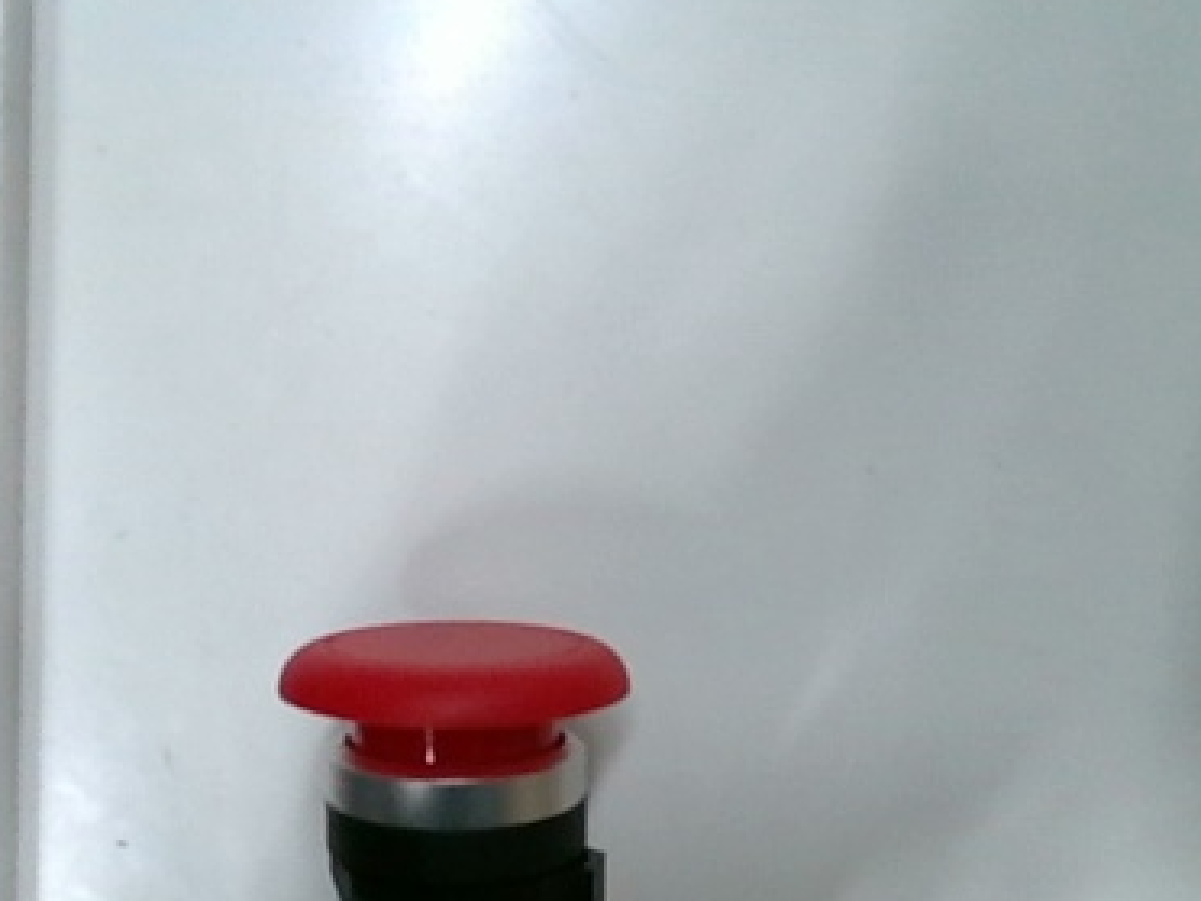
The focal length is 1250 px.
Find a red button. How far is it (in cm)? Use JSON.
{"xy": [447, 699], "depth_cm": 13.2}
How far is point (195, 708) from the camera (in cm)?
17.7
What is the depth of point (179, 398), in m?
0.17
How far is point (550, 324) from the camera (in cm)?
16.9
